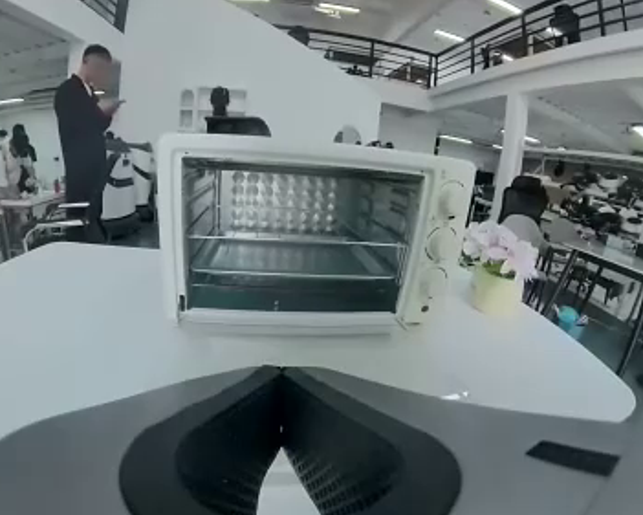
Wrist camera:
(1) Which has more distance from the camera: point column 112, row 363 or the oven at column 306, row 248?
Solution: The oven at column 306, row 248.
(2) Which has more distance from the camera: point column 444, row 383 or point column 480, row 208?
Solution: Point column 480, row 208.
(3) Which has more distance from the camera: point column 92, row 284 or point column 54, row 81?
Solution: Point column 54, row 81.
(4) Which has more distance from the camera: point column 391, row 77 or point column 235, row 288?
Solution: Point column 391, row 77.
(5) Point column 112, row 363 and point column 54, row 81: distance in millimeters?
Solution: About 7104 millimetres.
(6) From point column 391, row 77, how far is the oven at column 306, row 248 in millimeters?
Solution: About 7022 millimetres.
